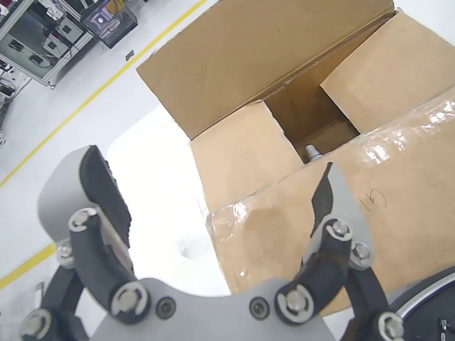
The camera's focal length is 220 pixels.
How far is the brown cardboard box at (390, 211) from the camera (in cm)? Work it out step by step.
Physical size ≈ 12.4 cm
Edges: (351, 140), (426, 276)
Size in pixels = √((426 − 351)² + (276 − 140)²) = 155 px
Depth = focal length × physical size ÷ size in pixels = 220 × 12.4 ÷ 155 = 17.6 cm
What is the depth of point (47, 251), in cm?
169.2
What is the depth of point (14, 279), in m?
1.772
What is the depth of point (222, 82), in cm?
30.3
